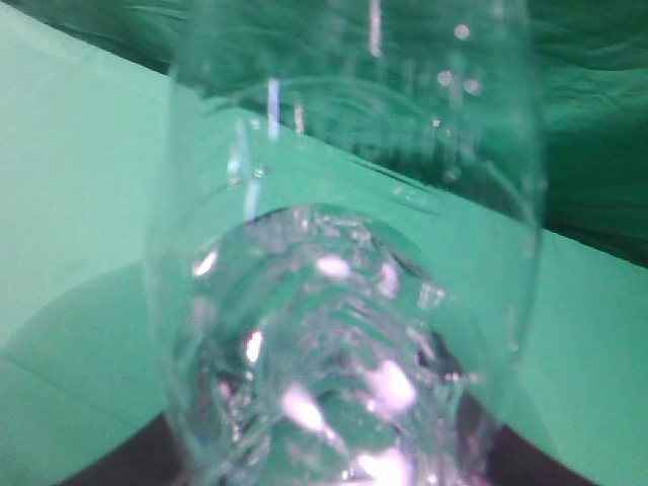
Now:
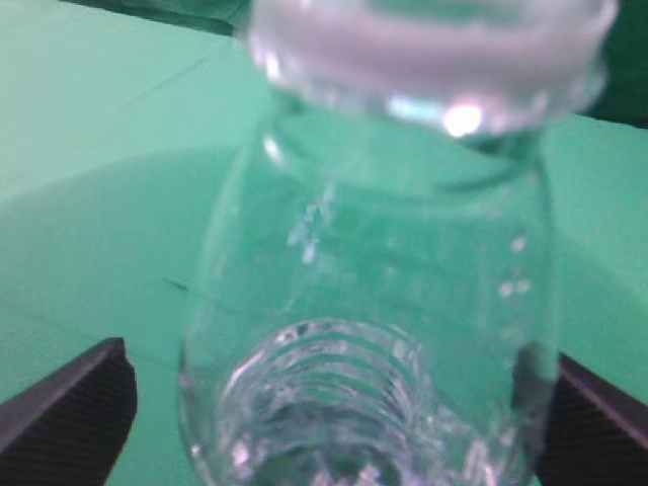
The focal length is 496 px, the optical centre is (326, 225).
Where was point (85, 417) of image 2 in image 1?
on the gripper
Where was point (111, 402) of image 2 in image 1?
on the gripper
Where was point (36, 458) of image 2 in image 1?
on the gripper
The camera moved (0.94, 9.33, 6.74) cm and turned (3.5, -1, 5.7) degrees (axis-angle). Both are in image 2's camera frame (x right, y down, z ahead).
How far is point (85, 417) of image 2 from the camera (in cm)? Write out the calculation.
In image 1: it moves with the camera, so can't triangulate
Depth ≈ 9.5 cm
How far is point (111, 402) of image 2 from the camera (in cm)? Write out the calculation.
In image 1: it moves with the camera, so can't triangulate
Depth ≈ 10.5 cm
